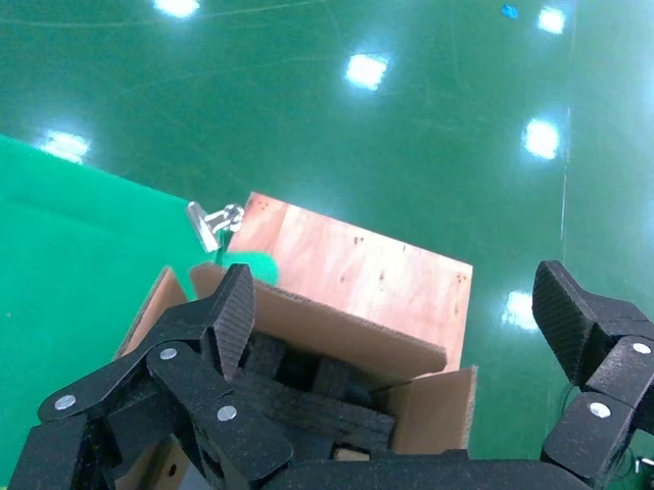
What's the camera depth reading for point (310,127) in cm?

Approximately 53 cm

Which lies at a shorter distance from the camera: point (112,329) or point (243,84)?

Point (112,329)

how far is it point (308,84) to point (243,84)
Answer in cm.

Approximately 8 cm

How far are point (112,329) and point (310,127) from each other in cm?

Approximately 30 cm

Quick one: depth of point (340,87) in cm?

Approximately 56 cm

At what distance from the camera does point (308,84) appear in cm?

Approximately 55 cm

